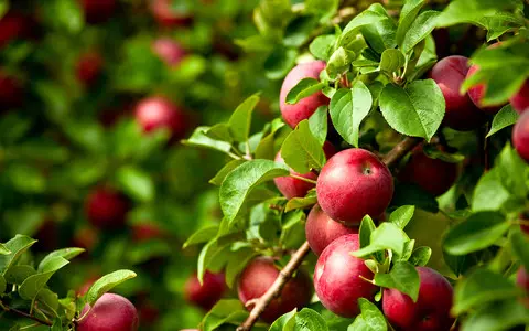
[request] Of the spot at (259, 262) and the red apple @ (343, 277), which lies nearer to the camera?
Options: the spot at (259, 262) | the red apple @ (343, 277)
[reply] the red apple @ (343, 277)
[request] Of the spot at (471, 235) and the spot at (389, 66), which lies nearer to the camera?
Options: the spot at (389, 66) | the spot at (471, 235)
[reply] the spot at (471, 235)
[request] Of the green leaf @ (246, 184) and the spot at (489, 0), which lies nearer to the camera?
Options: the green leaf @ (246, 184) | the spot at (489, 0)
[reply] the spot at (489, 0)
